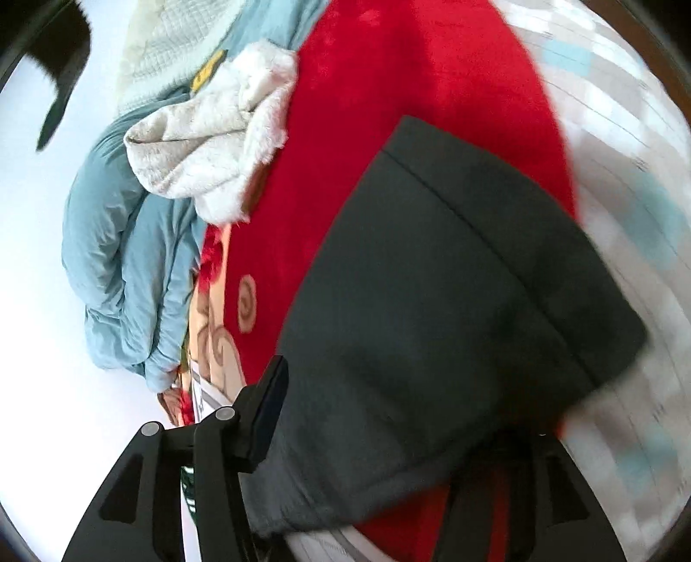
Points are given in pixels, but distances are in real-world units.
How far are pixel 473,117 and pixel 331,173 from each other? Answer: Roughly 10.2 cm in a straight line.
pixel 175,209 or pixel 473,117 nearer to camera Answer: I'd say pixel 473,117.
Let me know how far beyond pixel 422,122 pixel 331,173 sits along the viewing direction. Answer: by 6.6 cm
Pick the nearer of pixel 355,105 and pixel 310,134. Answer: It's pixel 355,105.
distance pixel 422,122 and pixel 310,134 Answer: 11.3 cm
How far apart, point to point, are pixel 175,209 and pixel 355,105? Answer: Estimated: 37.8 cm.
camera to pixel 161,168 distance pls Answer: The camera is 25.7 cm from pixel 161,168.
